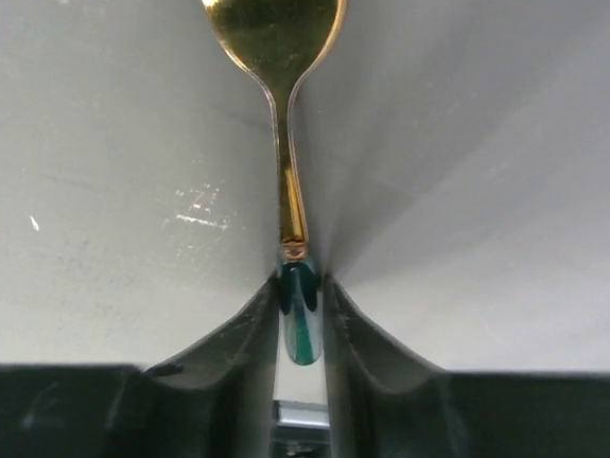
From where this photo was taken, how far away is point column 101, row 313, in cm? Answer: 15.8 centimeters or so.
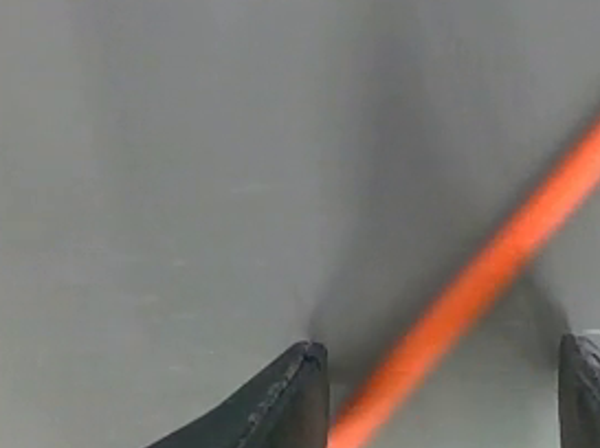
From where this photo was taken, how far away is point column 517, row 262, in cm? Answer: 13.9 centimeters or so.
